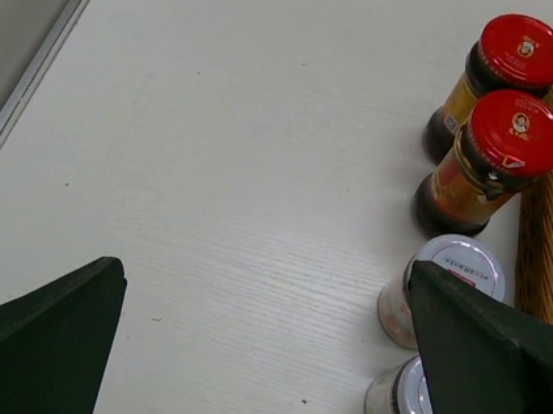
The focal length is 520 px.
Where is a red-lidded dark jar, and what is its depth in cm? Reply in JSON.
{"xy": [520, 54], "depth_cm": 36.7}
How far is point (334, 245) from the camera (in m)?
0.435
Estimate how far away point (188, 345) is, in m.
0.391
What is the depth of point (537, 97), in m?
0.370
